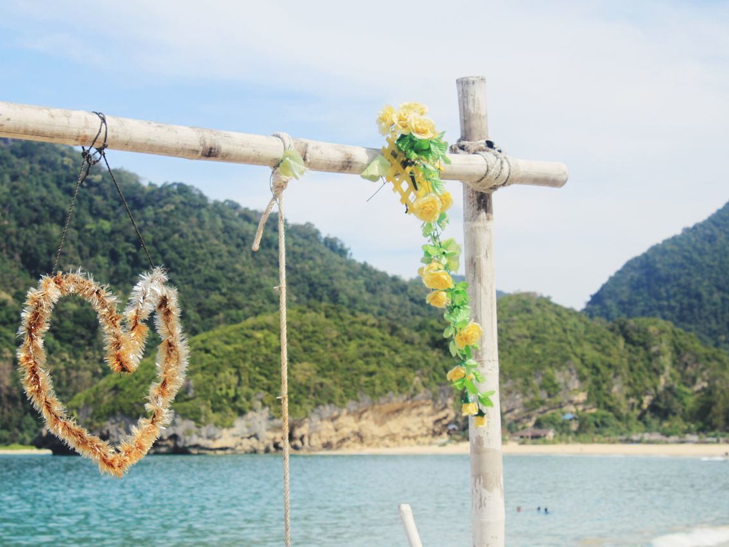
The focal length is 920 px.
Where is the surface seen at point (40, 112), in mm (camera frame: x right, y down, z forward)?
(-1091, -542, 3078)

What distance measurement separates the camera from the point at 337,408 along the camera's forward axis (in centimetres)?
4745

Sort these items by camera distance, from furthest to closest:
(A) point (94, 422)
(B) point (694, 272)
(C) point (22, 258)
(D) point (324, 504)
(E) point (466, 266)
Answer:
1. (B) point (694, 272)
2. (C) point (22, 258)
3. (A) point (94, 422)
4. (D) point (324, 504)
5. (E) point (466, 266)

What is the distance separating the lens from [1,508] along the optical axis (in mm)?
28474

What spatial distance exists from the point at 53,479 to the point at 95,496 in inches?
306

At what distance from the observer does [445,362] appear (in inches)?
2075

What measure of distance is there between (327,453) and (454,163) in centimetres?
4515

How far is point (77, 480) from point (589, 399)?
31.8 m

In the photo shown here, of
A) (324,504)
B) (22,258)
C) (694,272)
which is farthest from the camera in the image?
(694,272)

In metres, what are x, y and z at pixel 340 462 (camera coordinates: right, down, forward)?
(-1.20, 9.34, 45.33)

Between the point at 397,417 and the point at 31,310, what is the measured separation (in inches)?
1856

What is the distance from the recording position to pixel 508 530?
2148 centimetres

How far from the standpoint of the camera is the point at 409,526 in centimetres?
367

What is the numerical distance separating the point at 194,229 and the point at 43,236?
32.2ft

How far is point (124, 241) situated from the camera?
187 ft

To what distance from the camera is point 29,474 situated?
138ft

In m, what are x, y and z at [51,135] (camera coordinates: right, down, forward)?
(-1.07, -0.47, 3.12)

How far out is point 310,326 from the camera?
5264cm

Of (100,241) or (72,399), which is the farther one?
(100,241)

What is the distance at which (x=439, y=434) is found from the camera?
51169mm

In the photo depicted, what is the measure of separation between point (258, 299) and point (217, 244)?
5.08m

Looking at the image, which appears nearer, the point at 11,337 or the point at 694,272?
the point at 11,337
